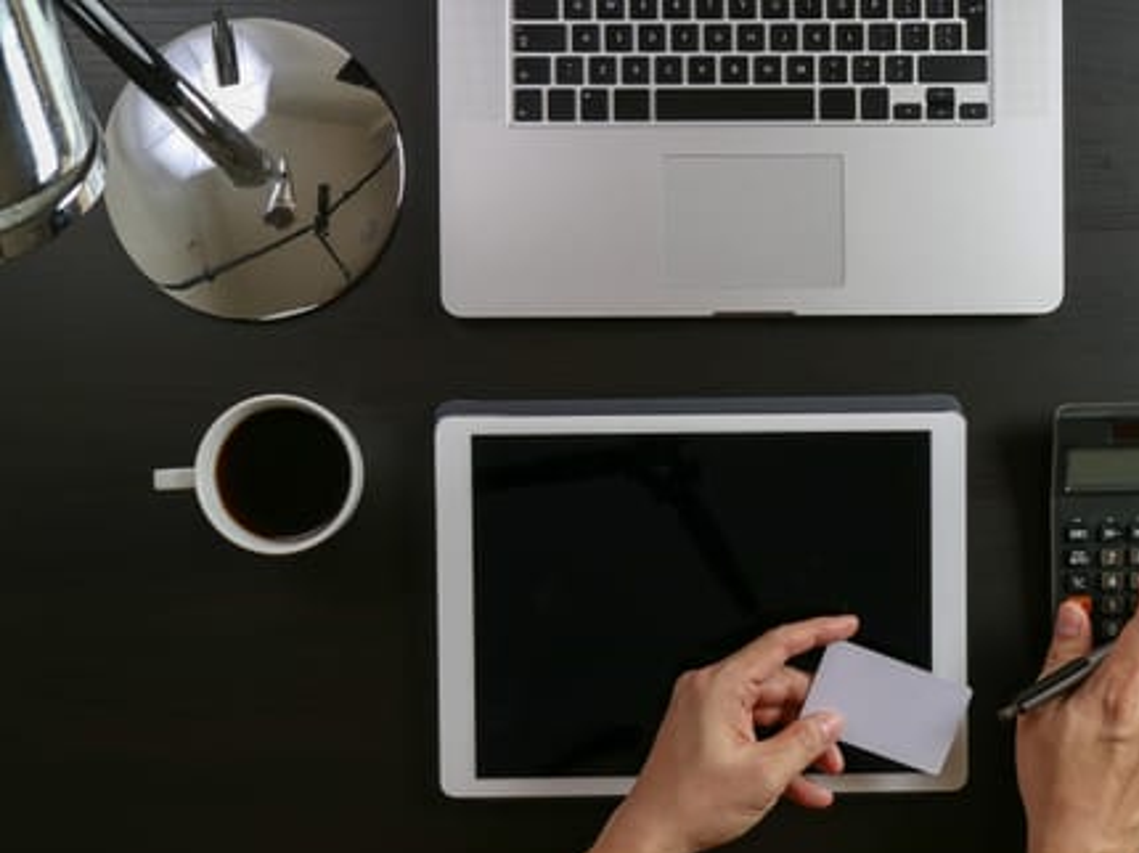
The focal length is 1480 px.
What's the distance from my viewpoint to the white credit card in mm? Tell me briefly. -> Around 843 mm.
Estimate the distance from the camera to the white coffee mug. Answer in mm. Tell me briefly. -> That's 831 mm.
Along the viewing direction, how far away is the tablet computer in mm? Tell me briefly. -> 842 mm or so.
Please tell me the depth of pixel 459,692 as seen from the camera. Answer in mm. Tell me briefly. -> Estimated at 843 mm.
